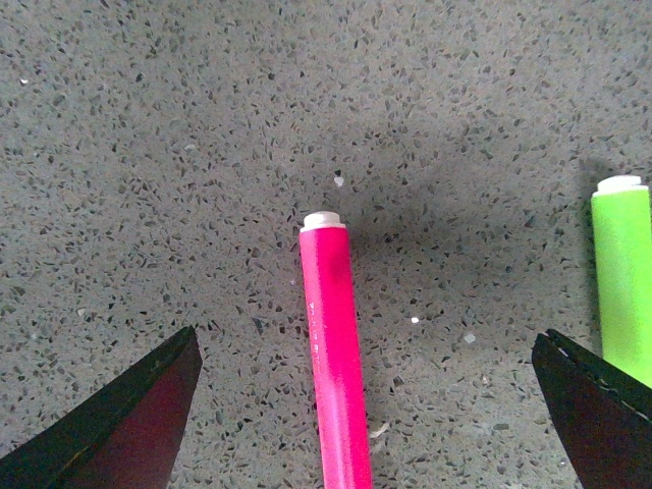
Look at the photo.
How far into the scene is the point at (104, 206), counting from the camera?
around 5.5 inches

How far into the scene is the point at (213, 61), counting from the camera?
around 5.7 inches

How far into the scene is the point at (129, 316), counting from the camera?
around 5.4 inches

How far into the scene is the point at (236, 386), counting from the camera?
around 5.3 inches

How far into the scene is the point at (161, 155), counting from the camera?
around 5.6 inches

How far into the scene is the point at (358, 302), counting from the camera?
around 5.3 inches

